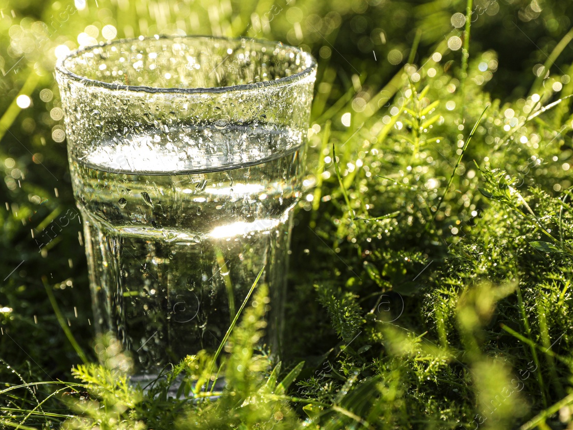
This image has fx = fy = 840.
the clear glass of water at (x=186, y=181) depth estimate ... 278 mm
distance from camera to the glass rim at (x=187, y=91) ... 259 mm
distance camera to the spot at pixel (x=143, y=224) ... 287 mm
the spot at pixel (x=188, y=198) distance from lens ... 281 mm
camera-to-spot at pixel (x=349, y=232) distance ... 320 mm
